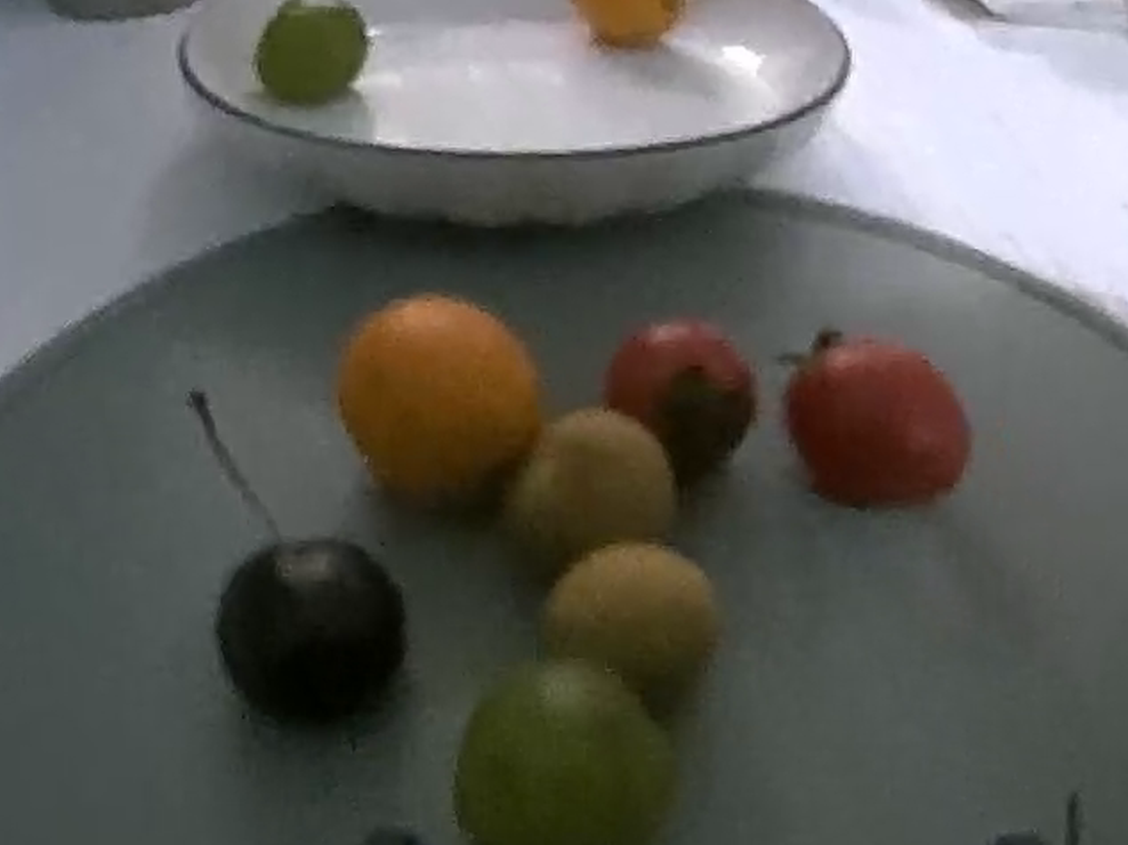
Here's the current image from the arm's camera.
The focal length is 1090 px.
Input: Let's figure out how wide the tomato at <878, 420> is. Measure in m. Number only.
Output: 0.033
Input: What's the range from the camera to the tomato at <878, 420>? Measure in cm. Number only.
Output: 18.3
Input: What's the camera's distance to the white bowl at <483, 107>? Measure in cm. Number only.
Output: 27.2
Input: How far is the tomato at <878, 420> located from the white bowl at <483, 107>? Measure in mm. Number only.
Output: 162
